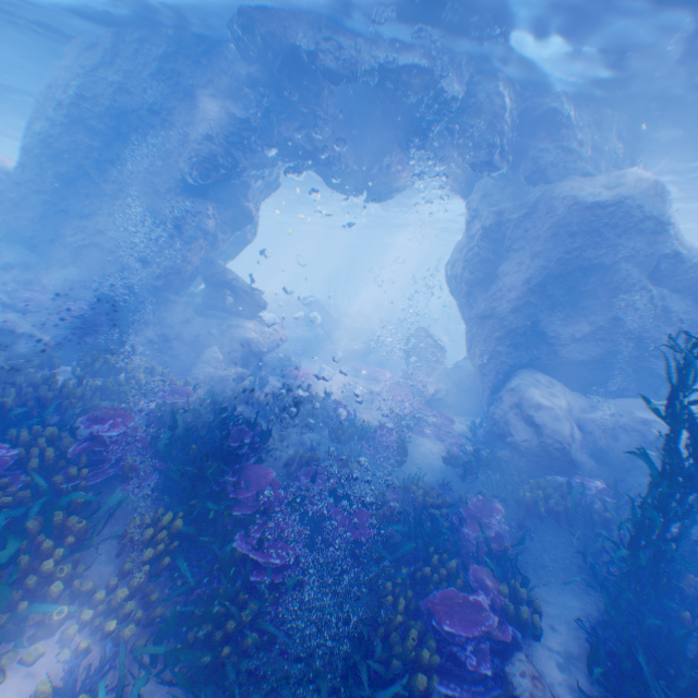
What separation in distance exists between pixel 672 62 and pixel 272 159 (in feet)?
43.3

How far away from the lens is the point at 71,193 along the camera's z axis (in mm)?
14164

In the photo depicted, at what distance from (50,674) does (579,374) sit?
14732 millimetres

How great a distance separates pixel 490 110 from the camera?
1132 centimetres

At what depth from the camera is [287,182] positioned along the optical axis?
30.2 metres

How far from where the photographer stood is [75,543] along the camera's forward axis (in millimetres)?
5031

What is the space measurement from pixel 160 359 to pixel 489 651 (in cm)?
1357

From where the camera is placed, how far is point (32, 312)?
12461mm

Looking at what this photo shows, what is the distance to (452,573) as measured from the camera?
22.9 ft

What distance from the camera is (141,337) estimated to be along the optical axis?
13.8 m

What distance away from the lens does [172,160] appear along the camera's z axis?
13.2 m

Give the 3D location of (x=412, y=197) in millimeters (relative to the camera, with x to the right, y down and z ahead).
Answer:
(5276, -12491, 28859)

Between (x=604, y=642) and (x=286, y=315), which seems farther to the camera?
(x=286, y=315)

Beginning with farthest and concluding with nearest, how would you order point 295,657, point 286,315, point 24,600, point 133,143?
1. point 286,315
2. point 133,143
3. point 295,657
4. point 24,600

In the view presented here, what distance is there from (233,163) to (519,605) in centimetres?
1507

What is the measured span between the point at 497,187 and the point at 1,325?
18.4 meters

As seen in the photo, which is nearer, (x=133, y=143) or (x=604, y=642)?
(x=604, y=642)

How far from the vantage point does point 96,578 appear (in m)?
4.91

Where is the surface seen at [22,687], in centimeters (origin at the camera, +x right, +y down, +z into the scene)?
(-363, 376, 388)

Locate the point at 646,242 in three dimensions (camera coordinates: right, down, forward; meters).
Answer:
(8.85, -3.17, 10.39)

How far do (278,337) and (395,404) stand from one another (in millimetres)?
6370

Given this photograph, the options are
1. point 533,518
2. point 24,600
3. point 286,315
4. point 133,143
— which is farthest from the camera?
point 286,315

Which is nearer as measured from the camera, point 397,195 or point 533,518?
point 533,518
